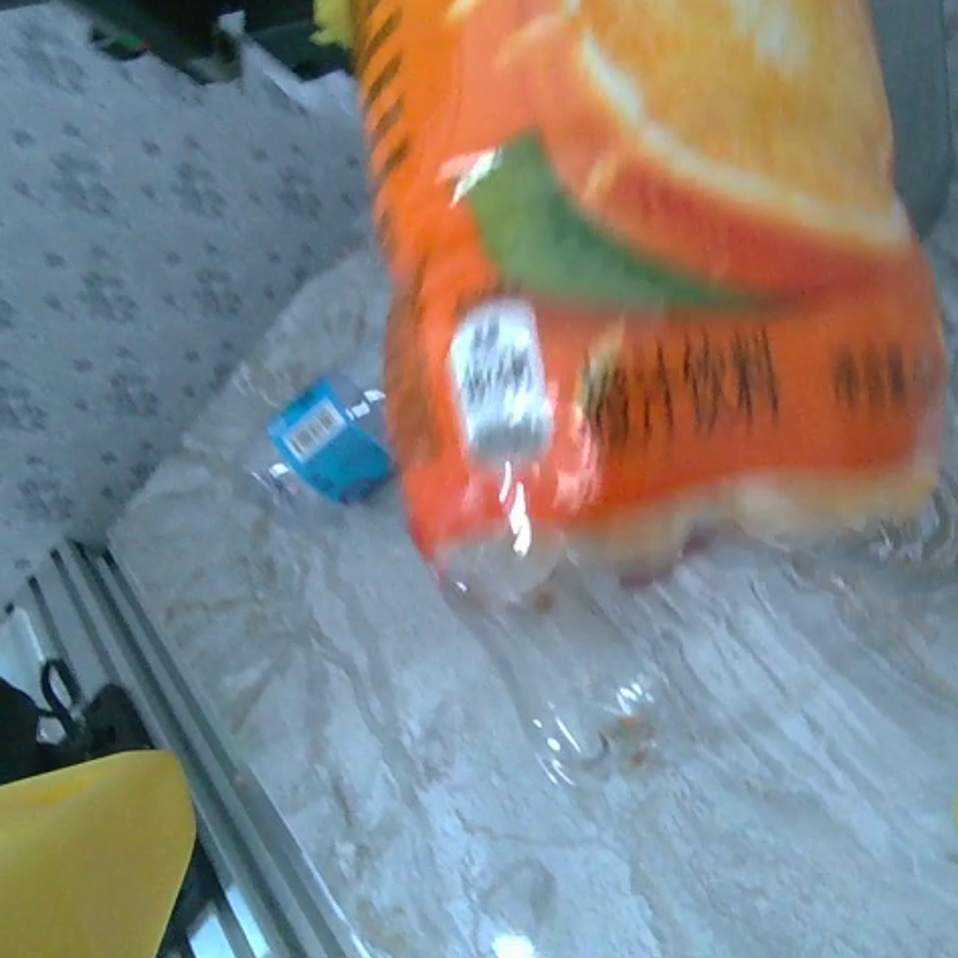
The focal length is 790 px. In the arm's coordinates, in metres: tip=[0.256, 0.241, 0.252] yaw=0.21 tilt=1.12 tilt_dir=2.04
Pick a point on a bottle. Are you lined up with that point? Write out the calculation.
Bottle: at (665, 263)
Spot straight below the gripper: (910, 940)
Offset right in the picture: about 0.032 m (measured in the arm's xy plane; from this camera angle, the point appears left of the landing spot)
Offset up in the picture: about 0.033 m
Picture right, in the arm's axes = (cos(yaw), sin(yaw)) = (cos(0.21), sin(0.21)) = (0.978, 0.208)
Picture up, in the arm's axes = (-sin(yaw), cos(yaw)) = (-0.208, 0.978)
Move = offset right * picture right + offset up * picture up = 0.032 * (0.978, 0.208) + 0.033 * (-0.208, 0.978) = (0.024, 0.039) m
Target = tip + move = (0.256, 0.241) + (0.024, 0.039) = (0.280, 0.280) m
Distance to move = sqrt(0.024^2 + 0.039^2) = 0.046 m
Lined up (within 0.02 m)? 0.046 >= 0.02, so no
